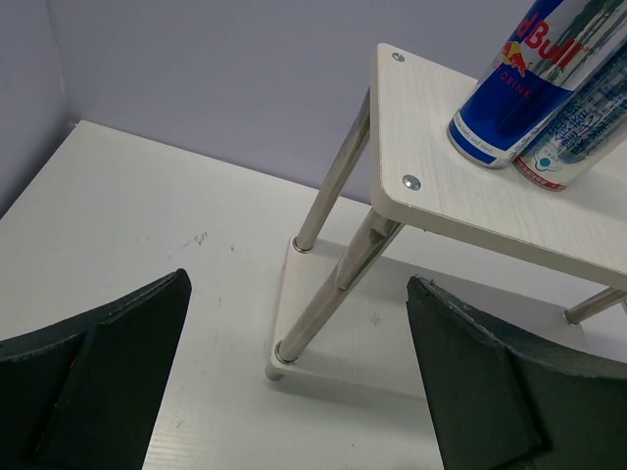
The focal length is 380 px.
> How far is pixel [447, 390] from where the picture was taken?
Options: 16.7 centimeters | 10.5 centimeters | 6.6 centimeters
10.5 centimeters
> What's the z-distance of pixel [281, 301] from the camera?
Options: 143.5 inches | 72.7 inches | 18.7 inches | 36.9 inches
18.7 inches
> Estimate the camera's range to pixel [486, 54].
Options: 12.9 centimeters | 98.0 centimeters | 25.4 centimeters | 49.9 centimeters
49.9 centimeters
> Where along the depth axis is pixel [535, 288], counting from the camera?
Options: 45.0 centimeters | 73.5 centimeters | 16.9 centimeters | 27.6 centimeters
73.5 centimeters
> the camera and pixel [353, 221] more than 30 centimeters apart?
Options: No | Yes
Yes
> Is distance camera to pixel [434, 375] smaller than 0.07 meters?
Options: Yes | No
No
